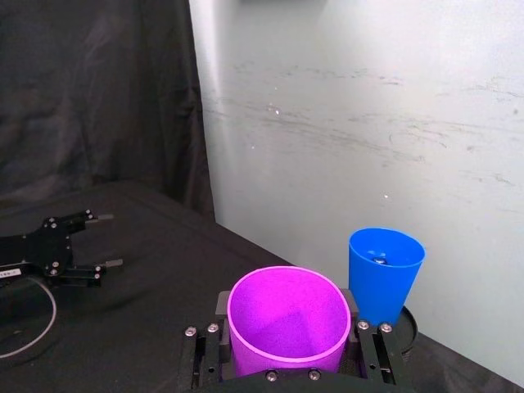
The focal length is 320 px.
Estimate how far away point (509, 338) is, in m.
0.63
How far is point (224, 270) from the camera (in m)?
0.53
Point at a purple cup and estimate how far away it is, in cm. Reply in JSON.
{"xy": [288, 314], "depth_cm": 16.6}
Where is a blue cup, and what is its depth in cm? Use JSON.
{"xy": [386, 257], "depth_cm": 30.6}
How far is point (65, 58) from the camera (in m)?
0.71
